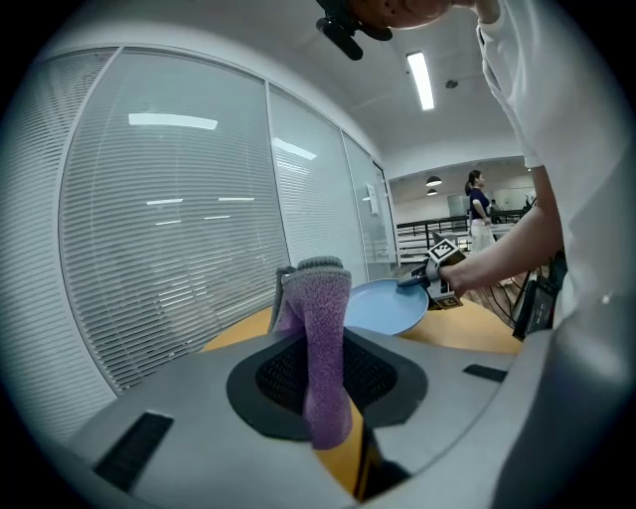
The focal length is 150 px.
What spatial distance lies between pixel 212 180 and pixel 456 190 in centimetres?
592.7

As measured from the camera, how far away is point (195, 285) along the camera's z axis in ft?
1.697

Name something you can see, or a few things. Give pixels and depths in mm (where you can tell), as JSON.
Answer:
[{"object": "cloth", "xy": [322, 348]}, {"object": "plate", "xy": [387, 303], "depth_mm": 391}]

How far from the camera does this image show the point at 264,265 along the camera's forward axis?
31.38 inches

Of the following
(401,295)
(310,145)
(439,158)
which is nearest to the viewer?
(401,295)

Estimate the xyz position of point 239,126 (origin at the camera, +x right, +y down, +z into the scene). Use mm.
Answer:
(-476, -737, 667)

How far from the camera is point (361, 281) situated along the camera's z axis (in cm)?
169.8

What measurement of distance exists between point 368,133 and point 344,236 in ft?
8.432

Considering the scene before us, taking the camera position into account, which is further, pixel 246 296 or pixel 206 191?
pixel 246 296

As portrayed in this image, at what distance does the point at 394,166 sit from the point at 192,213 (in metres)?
3.840

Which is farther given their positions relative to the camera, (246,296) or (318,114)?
(318,114)

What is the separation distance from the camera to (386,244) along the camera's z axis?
2615 mm

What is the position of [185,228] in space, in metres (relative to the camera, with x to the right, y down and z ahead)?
(-0.566, -0.099, 0.498)

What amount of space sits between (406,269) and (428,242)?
93.0 centimetres

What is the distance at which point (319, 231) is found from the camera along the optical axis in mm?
1169

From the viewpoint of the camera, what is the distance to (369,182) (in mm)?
2170

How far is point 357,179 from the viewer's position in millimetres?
1819

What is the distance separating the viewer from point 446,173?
3.249m
